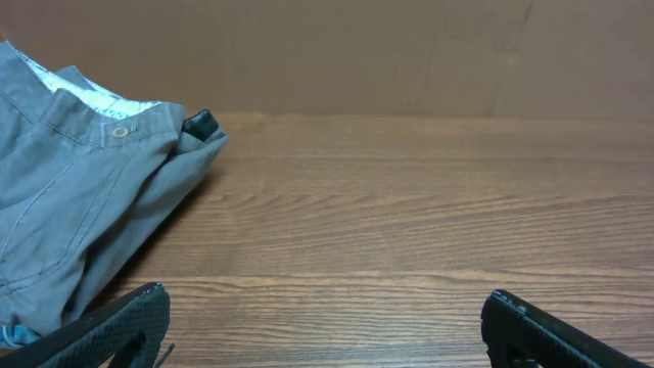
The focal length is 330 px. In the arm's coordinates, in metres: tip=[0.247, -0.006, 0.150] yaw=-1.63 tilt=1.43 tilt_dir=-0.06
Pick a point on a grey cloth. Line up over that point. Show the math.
Grey cloth: pixel (105, 154)
Where the gripper would land: below the picture
Error right in the picture: about -0.190 m
Error up in the picture: about 0.191 m
Picture right, in the arm's axes = (cos(yaw), sin(yaw)) = (cos(-1.63), sin(-1.63)) = (-0.059, -0.998)
Picture up, in the arm's axes = (-sin(yaw), cos(yaw)) = (0.998, -0.059)
Move = error right * picture right + error up * picture up = -0.190 * (-0.059, -0.998) + 0.191 * (0.998, -0.059) = (0.202, 0.178) m
Target = tip + move = (0.247, -0.006) + (0.202, 0.178) = (0.449, 0.172) m
Distance to move = sqrt(0.202^2 + 0.178^2) = 0.269 m
Lined up before moving (within 0.02 m)? 0.269 >= 0.02, so no
